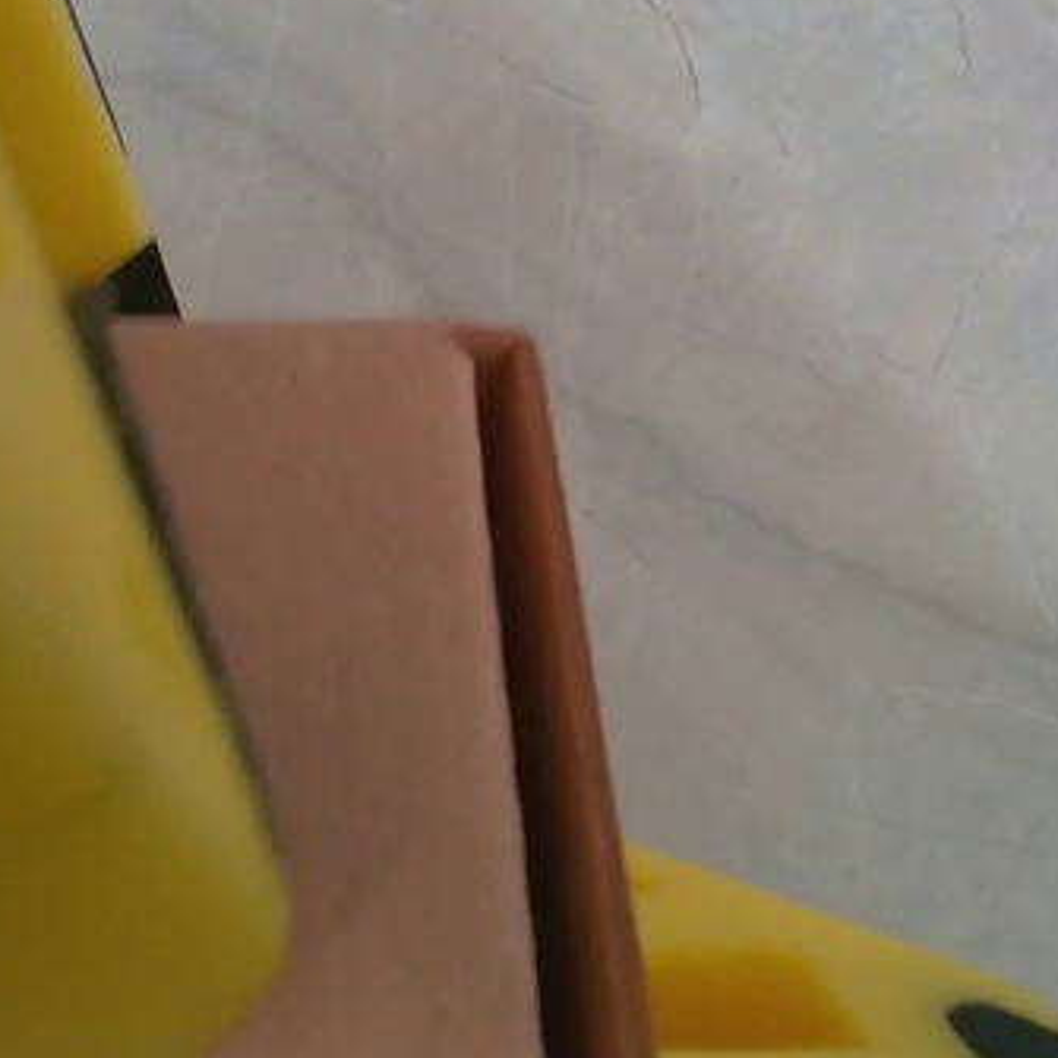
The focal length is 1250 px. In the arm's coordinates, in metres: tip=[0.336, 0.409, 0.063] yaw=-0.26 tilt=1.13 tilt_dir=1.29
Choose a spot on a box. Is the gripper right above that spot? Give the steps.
Box: at (361, 481)
Where the gripper would land: (377, 876)
Gap right in the picture: about -0.002 m
Gap up in the picture: about 0.013 m
Picture right, in the arm's axes = (cos(yaw), sin(yaw)) = (cos(-0.26), sin(-0.26)) = (0.966, -0.257)
Picture up, in the arm's axes = (-sin(yaw), cos(yaw)) = (0.257, 0.966)
Move = gap right * picture right + gap up * picture up = -0.002 * (0.966, -0.257) + 0.013 * (0.257, 0.966) = (0.001, 0.013) m
New position = tip + move = (0.336, 0.409) + (0.001, 0.013) = (0.337, 0.422) m
Distance to move = sqrt(0.001^2 + 0.013^2) = 0.013 m
Lined up (within 0.02 m)? 0.013 < 0.02, so yes
